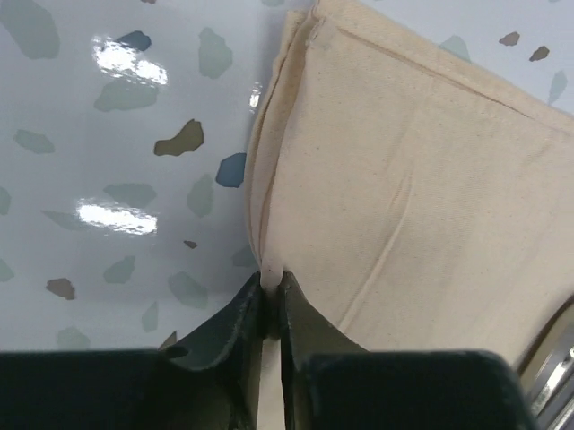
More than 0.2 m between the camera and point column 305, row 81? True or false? false
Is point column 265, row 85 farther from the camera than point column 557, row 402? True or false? false
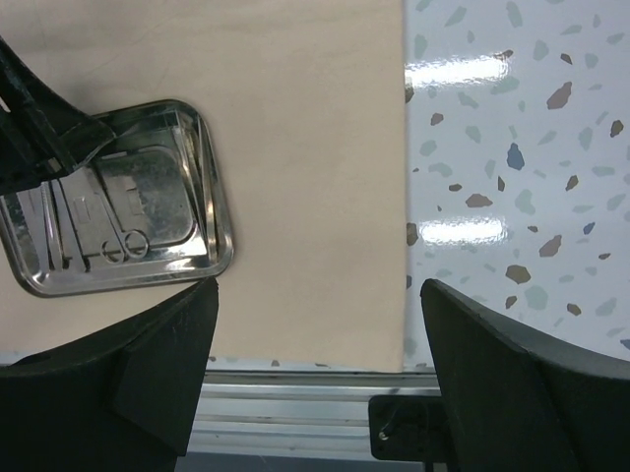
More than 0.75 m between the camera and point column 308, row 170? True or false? false
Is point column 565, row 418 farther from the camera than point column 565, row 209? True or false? false
